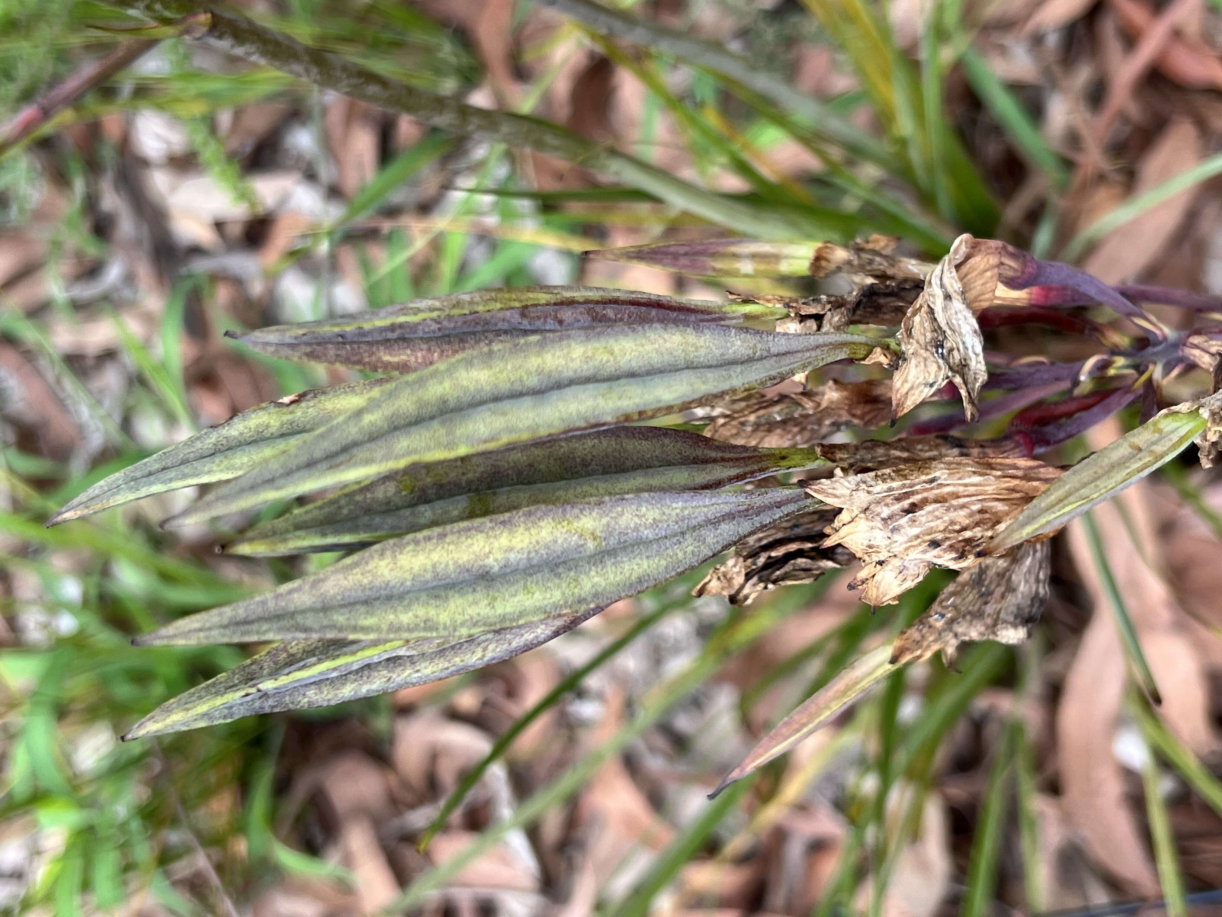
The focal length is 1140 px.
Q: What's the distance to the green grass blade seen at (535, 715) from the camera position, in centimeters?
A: 22.1
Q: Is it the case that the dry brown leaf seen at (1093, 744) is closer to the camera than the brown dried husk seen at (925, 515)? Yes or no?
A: no
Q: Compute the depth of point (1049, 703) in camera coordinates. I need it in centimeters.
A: 30.4
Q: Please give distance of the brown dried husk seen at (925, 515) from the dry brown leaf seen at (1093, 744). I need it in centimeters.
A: 17.6
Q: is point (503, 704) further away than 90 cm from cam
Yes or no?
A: no
